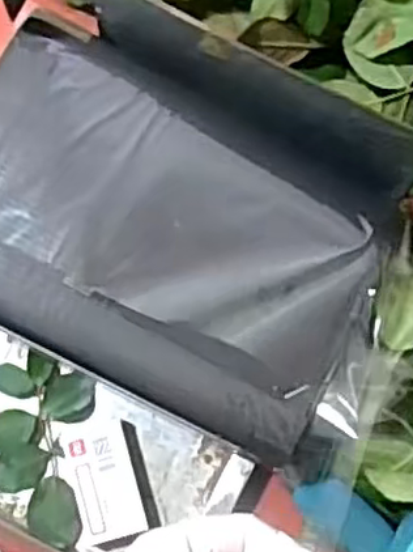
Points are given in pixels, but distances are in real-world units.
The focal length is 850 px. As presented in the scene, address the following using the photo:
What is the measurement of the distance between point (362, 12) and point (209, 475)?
0.957 feet

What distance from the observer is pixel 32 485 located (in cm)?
51.5

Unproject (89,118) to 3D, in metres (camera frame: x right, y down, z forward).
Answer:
(-0.057, -0.075, 0.417)

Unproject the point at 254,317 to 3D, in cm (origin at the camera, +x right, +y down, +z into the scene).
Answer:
(2.1, 1.9, 38.4)

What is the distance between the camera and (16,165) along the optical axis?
1.347ft

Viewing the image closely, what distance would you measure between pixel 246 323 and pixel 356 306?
0.051 metres

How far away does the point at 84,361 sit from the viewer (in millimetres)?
395

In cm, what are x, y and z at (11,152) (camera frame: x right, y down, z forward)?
(-9.4, -5.9, 41.2)

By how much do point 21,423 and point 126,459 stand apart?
70mm

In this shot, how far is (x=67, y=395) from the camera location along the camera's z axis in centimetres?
52.6

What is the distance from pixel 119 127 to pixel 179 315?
98 mm

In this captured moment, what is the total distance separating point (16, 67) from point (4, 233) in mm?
84

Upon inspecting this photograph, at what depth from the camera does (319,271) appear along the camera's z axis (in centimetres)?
39.2

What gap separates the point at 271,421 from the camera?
1.266 ft

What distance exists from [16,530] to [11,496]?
0.069ft

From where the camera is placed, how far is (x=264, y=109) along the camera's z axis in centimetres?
41.9

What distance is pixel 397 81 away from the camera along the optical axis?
1.689 ft

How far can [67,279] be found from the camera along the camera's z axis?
39.2cm
